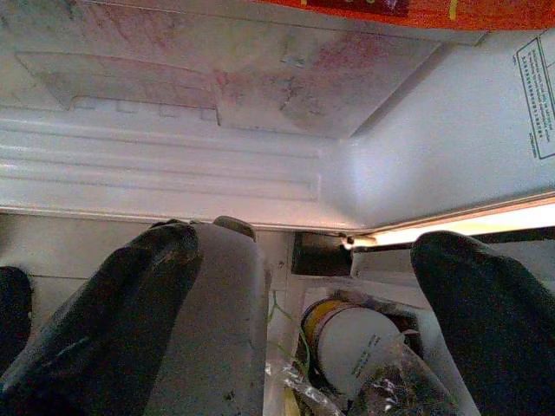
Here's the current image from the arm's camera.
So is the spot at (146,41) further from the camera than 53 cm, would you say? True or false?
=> False.
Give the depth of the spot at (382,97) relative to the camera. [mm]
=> 329 mm.
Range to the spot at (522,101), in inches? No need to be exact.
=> 8 in.
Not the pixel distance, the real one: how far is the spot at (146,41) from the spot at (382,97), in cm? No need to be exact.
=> 21 cm.
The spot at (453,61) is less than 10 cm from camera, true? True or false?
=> False.
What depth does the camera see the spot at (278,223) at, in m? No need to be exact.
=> 0.44 m.
